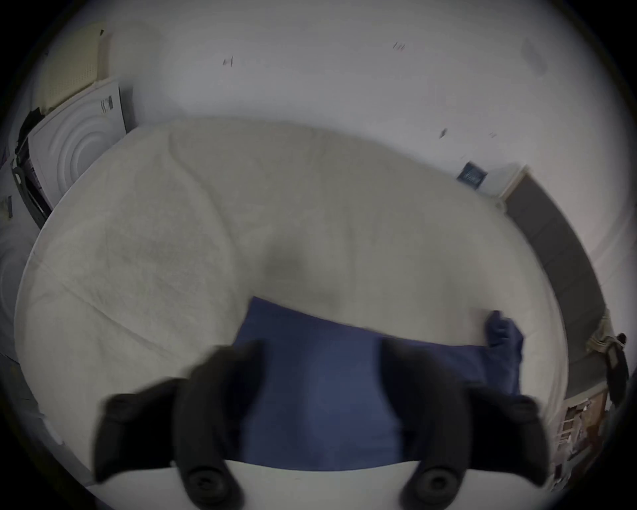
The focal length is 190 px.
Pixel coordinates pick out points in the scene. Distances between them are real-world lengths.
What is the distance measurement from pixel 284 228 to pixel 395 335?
22.8cm

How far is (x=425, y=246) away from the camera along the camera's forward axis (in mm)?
351

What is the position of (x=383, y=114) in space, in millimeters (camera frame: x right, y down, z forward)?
(270, -590, 619)

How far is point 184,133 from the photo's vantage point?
43.6 cm

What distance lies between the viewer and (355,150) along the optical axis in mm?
556

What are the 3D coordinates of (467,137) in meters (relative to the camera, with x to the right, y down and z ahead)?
(0.721, -0.570, 0.605)

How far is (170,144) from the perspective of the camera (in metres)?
0.38

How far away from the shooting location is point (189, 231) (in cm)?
24.7

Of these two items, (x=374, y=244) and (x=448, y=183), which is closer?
(x=374, y=244)

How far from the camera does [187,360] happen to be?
15.8cm

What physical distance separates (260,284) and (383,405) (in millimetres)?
220

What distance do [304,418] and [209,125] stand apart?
0.81 metres

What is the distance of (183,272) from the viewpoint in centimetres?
21.2

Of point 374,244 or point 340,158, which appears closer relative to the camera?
point 374,244

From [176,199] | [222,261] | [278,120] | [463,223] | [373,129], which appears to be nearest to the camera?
[222,261]

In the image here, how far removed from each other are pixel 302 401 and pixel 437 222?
47.9 centimetres

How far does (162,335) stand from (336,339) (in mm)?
216

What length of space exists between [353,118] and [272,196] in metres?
0.61

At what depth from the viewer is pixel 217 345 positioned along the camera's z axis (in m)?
0.18

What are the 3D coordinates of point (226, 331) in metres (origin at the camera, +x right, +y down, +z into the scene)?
(-0.105, 0.087, 0.189)

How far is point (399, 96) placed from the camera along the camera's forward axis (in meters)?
0.54

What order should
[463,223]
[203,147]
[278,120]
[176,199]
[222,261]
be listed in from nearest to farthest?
[222,261] → [176,199] → [203,147] → [463,223] → [278,120]

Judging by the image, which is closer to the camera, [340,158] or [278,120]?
[340,158]
